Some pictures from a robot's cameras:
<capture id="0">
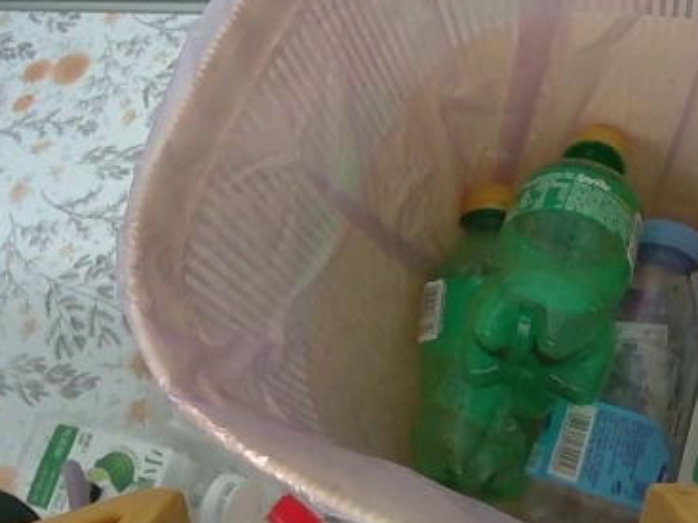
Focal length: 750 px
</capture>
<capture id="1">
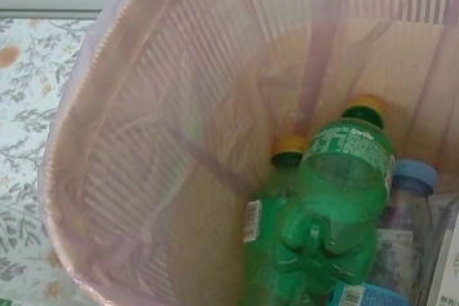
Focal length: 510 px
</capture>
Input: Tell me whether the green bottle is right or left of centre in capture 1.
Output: Right
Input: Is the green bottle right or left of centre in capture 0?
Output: Right
